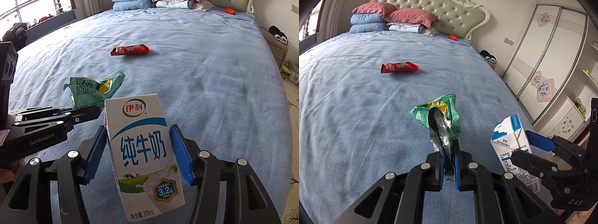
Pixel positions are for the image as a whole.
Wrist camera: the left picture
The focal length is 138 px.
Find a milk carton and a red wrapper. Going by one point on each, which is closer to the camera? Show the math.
Milk carton: pixel (145, 158), depth ≈ 9.8 cm
Red wrapper: pixel (130, 50), depth ≈ 37.9 cm
Comparison: 9.8 < 37.9
Closer: milk carton
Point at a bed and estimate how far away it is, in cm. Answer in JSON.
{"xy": [216, 77], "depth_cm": 26.8}
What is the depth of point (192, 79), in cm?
27.2
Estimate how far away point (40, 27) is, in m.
1.494
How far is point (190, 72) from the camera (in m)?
0.291
